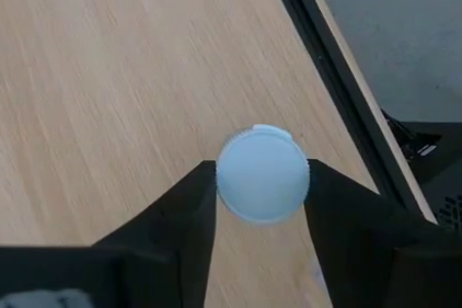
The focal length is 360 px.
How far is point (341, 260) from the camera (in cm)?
7.8
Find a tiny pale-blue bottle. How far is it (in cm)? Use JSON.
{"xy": [263, 185], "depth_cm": 9.5}
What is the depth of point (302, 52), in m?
0.157
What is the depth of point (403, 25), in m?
1.004
